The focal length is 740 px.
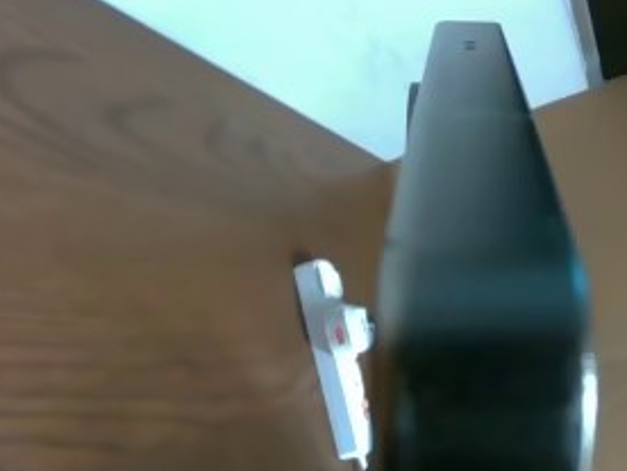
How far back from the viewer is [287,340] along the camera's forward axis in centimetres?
74.7

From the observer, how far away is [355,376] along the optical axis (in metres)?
0.798

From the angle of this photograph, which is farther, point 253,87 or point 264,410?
point 253,87

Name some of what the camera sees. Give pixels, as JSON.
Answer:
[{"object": "phone", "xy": [480, 308]}]

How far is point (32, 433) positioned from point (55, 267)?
105mm

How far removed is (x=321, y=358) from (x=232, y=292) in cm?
14.6

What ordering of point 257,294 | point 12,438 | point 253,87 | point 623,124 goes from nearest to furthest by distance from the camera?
point 12,438, point 257,294, point 253,87, point 623,124

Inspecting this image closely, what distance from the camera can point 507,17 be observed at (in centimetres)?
81.0

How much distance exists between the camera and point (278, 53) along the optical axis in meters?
0.793

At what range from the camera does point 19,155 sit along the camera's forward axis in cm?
50.3

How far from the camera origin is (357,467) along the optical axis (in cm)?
79.3

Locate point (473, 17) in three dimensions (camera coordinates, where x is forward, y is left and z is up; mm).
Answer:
(794, -177, 242)

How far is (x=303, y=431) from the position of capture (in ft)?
2.358

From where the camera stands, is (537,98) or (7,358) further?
(537,98)

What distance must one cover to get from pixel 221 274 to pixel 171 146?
0.385ft

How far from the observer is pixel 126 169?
0.597 m

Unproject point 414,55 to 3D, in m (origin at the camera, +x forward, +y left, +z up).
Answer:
(0.867, -0.121, 0.213)

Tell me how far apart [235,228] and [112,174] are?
16.3 centimetres
